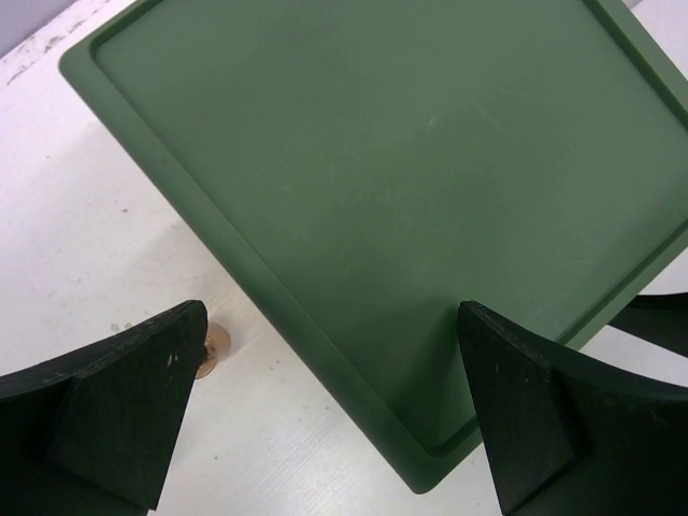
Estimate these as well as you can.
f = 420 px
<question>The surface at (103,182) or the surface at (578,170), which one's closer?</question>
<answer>Closer: the surface at (578,170)</answer>
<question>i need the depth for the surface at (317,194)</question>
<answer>The camera is 14.9cm from the surface at (317,194).</answer>
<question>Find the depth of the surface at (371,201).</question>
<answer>I'd say 15.2cm.</answer>
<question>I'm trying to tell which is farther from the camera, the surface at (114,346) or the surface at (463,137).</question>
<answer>The surface at (463,137), by depth.</answer>
